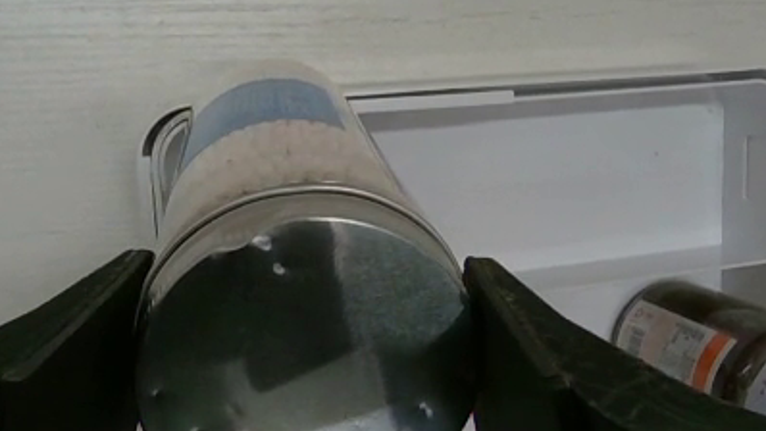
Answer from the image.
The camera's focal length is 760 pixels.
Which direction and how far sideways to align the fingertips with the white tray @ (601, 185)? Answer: Right by 12 centimetres.
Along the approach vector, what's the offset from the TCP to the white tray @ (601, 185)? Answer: Roughly 14 centimetres.
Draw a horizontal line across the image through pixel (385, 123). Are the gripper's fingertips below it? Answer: Yes.
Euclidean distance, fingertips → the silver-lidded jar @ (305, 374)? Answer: Roughly 3 centimetres.
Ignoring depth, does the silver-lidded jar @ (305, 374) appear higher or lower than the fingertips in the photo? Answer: Lower.
